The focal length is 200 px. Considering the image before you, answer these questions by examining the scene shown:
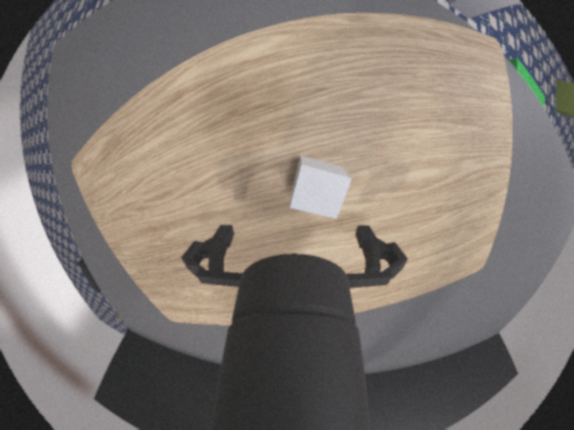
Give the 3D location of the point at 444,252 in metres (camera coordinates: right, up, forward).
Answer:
(0.195, -0.047, 0.186)

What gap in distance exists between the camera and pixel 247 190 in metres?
0.16

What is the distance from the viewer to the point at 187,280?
8.98 inches

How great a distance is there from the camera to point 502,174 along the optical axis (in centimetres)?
13.1

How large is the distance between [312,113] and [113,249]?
12.82 inches

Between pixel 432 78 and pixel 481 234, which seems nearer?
pixel 432 78

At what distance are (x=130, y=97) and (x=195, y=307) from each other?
290 millimetres

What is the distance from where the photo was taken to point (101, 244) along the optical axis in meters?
0.22

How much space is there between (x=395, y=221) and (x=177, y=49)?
25.2cm

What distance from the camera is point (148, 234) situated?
0.20m

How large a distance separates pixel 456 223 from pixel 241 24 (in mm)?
287

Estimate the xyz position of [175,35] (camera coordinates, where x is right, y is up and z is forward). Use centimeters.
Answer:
(-9.5, 15.4, 9.8)

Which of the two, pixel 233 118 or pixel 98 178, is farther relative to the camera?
pixel 98 178

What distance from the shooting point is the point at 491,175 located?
0.13 m

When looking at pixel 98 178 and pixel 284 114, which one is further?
pixel 98 178

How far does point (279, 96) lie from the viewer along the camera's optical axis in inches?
4.99

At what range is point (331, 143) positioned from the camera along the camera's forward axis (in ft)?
0.47

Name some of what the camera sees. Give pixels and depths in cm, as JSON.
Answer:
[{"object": "block", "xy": [320, 187], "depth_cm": 12.7}]
